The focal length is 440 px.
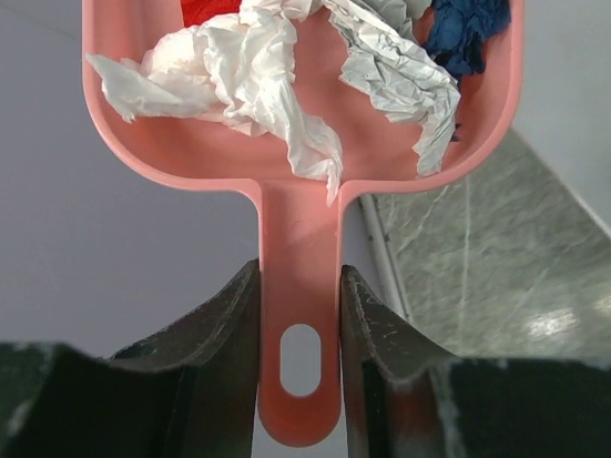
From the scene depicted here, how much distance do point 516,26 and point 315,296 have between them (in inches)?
4.26

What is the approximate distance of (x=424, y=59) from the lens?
0.151 metres

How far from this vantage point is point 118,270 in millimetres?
307

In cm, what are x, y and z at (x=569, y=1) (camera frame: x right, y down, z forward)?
(15.0, -12.9, 23.6)

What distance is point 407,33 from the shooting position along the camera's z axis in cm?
15.7

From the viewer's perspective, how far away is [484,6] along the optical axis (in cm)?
14.6

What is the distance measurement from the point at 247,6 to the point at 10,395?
14.1 centimetres

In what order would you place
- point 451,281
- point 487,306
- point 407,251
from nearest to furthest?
point 487,306 → point 451,281 → point 407,251

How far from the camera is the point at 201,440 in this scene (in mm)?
66

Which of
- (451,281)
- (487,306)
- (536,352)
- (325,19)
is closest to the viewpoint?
(325,19)

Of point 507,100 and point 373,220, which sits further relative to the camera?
point 373,220

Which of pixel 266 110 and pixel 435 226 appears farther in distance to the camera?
pixel 435 226

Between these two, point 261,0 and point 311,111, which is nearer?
point 261,0

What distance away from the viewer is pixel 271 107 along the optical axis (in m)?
0.144

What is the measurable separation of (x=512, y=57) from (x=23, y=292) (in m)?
0.276

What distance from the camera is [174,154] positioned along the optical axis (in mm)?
161

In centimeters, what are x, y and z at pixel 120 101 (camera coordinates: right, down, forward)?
(-6.0, -4.1, 14.1)

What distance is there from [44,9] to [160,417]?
38.3cm

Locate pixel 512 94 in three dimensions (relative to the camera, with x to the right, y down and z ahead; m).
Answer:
(0.066, -0.043, 0.133)

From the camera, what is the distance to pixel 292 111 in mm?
142

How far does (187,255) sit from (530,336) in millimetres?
344

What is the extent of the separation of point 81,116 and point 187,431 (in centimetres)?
33.3

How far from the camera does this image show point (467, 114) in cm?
15.7
